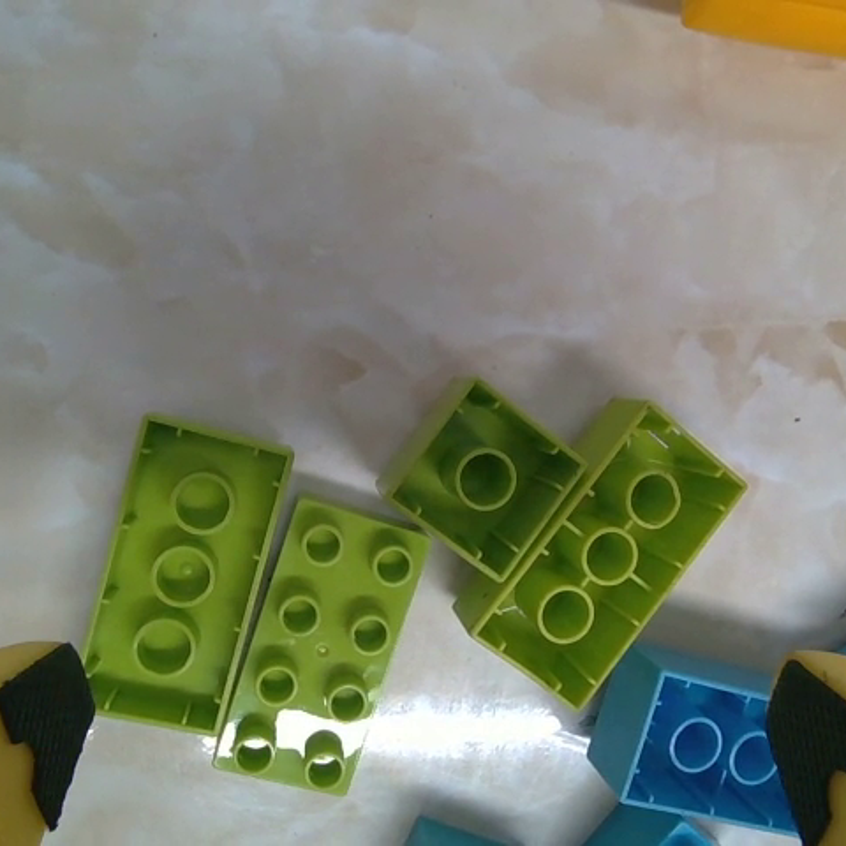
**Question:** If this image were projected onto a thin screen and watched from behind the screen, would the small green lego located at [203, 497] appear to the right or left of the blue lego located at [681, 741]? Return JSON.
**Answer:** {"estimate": "right"}

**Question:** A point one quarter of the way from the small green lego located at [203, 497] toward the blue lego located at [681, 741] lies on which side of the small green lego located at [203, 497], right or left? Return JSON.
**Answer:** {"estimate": "right"}

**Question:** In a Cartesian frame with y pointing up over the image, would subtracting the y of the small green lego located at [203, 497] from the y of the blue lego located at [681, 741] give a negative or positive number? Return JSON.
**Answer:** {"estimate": "negative"}

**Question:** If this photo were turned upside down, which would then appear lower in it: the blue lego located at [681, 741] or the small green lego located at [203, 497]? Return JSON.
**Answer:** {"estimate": "the small green lego"}

